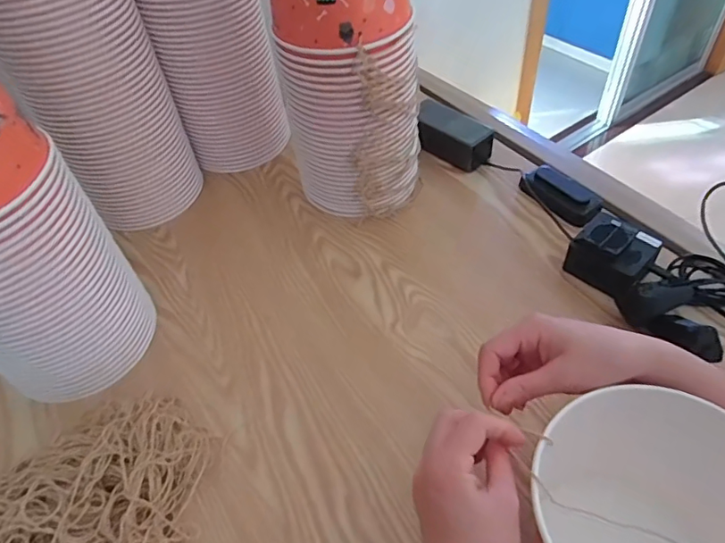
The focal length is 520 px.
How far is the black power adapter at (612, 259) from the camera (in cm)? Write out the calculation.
Edges: (576, 234), (647, 274)
Real size ~ 9.1 cm
Size in the image = sqrt((647 - 576)**2 + (274 - 234)**2) = 81 px
Distance = focal length * real size / size in the image = 520 * 9.1 / 81 = 58.4 cm
